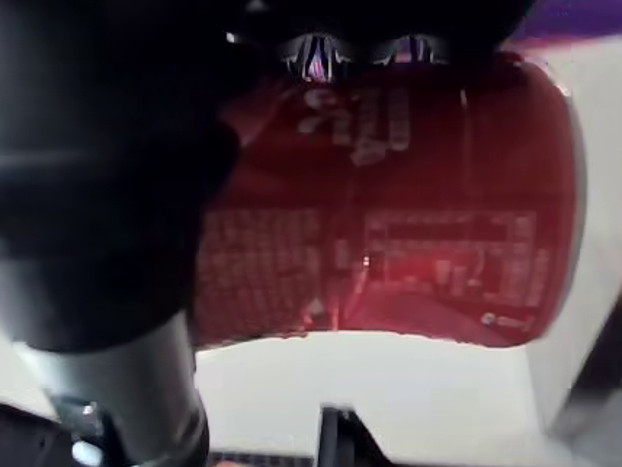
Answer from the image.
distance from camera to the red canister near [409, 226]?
around 0.081 m
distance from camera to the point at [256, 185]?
around 0.079 m
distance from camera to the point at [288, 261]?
around 0.083 m
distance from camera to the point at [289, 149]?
around 0.080 m
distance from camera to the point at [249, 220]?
around 0.080 m
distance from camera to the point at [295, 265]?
around 0.083 m
